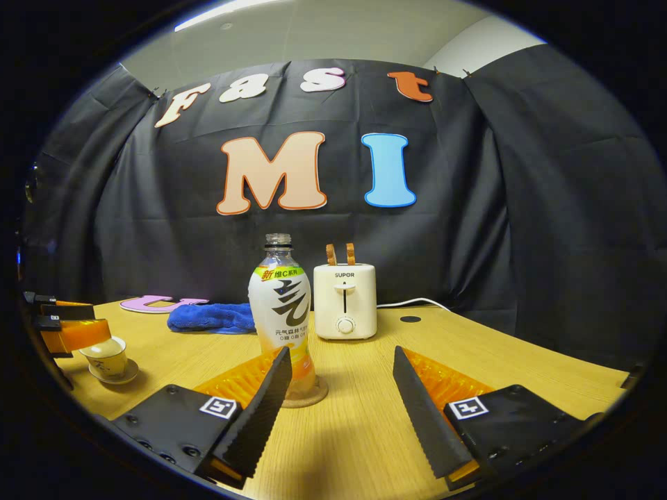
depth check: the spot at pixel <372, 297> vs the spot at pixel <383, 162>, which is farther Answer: The spot at pixel <383, 162>.
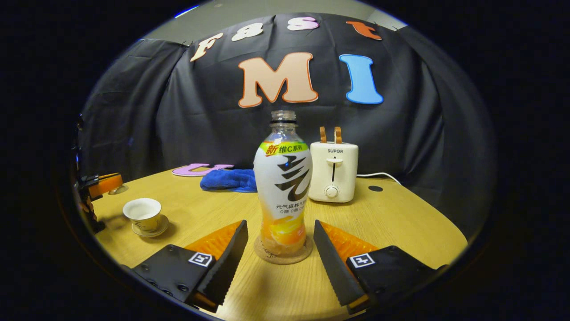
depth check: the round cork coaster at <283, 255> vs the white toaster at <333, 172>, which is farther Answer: The white toaster.
